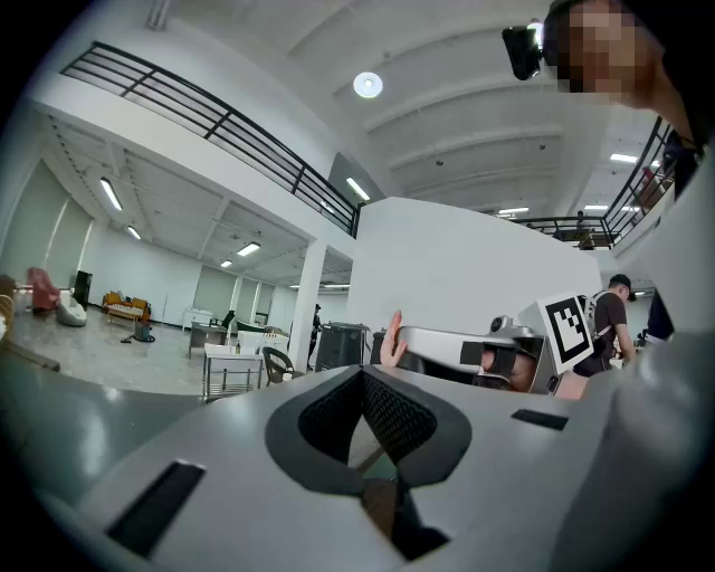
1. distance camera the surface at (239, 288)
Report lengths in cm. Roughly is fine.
Roughly 565 centimeters.
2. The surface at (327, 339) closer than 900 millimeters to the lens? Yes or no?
no
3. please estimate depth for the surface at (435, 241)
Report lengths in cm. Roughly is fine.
Roughly 240 centimeters.
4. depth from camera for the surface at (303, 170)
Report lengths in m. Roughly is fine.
The camera is 2.45 meters from the surface at (303, 170).
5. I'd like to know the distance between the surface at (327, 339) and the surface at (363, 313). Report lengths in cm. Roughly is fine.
I get 87 centimeters.
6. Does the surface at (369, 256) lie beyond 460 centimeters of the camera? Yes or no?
no
